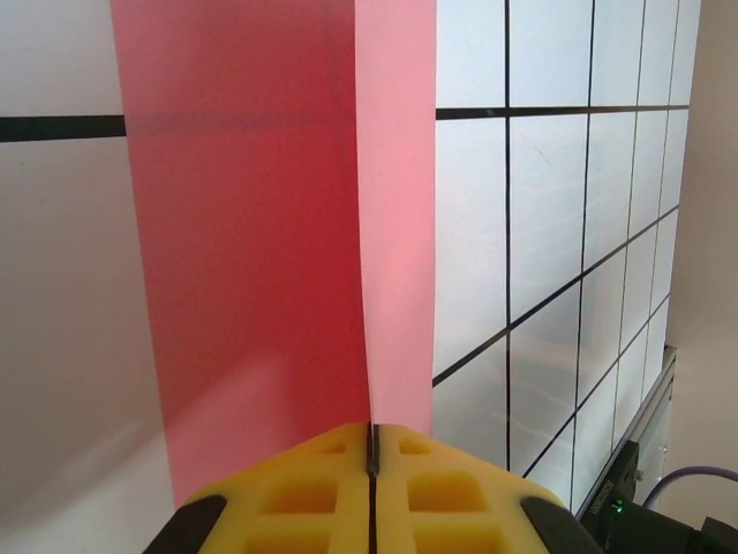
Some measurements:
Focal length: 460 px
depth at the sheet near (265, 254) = 115 mm
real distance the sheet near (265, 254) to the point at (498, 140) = 123 mm
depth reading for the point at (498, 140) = 191 mm
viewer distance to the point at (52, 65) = 78 mm
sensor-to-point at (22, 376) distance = 81 mm
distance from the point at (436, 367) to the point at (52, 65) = 149 mm
